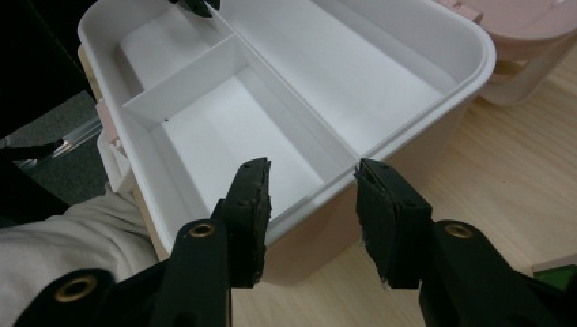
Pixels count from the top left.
How far into the scene is point [169, 40], counting from the camera? No need to be exact.
0.27 m
Report the depth value at point [336, 184]. No need to be exact.
0.11 m
Taking depth into account, what's the distance between point [71, 135] and point [169, 40]? No need to be exact.
1.33 m
Distance of point [534, 124] from the lens? No need to be exact.
0.23 m
Between point [146, 21] and point [25, 259], what's the distance? No need to be exact.
0.24 m
Point [71, 135] farther than point [146, 21] by? No need to be exact.
1.01 m
